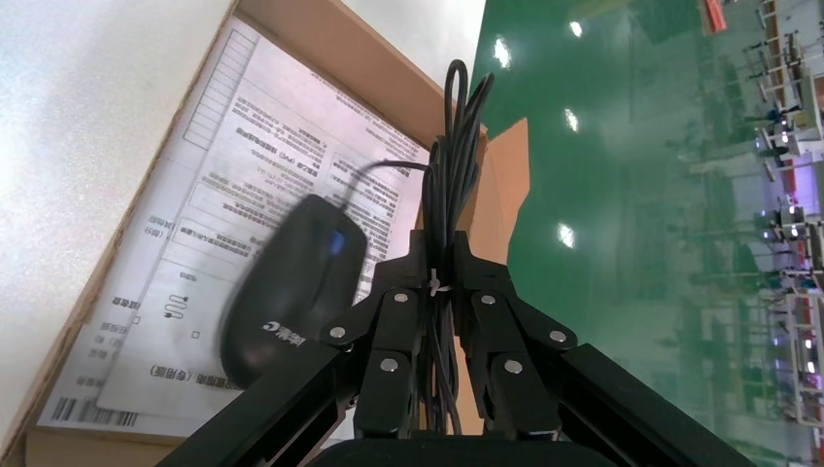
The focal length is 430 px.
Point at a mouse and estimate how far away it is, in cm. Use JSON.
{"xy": [295, 289], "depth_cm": 22.6}
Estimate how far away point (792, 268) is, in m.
3.408
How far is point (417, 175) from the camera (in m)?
0.302
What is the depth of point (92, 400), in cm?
18.0
